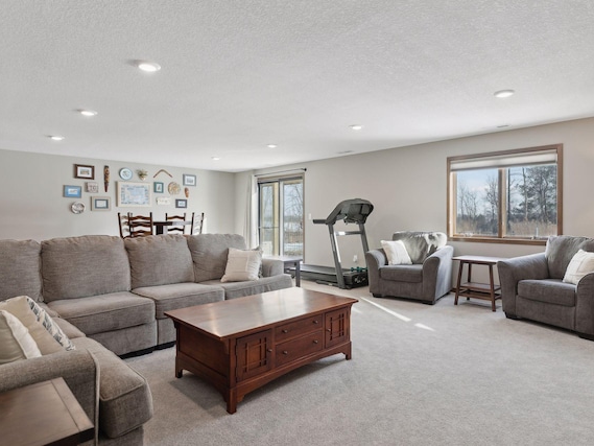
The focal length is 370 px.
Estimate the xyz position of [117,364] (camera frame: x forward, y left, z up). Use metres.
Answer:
(1.85, 0.88, -0.69)

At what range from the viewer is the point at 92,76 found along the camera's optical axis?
309 centimetres

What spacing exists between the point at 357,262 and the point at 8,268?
5.14 meters

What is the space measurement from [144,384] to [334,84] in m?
2.65

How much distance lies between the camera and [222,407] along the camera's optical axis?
231 cm

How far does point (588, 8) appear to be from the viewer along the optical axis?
6.62 feet

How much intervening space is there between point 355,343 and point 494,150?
3502mm

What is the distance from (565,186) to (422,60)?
3.06 metres

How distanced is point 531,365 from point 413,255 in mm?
2677

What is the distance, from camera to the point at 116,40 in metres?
2.45

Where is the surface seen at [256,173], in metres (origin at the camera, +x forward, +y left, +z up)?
(8.89, 0.96, 1.17)

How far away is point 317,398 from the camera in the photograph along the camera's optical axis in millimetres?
2377

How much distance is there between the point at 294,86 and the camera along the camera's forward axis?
3271 millimetres

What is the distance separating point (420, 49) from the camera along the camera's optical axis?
2.54 m

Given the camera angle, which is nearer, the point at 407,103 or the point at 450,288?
the point at 407,103

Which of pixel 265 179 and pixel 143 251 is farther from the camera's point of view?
pixel 265 179

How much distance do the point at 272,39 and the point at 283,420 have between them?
2.34 meters

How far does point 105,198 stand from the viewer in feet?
24.5

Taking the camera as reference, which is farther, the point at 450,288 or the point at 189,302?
the point at 450,288

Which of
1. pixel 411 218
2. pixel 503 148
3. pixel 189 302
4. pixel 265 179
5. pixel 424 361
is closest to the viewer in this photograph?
pixel 424 361

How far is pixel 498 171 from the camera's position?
16.9ft

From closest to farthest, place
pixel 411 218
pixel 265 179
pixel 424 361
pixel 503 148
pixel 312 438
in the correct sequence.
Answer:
1. pixel 312 438
2. pixel 424 361
3. pixel 503 148
4. pixel 411 218
5. pixel 265 179

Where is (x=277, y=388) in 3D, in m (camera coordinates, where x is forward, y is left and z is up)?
(2.54, 0.13, -1.13)
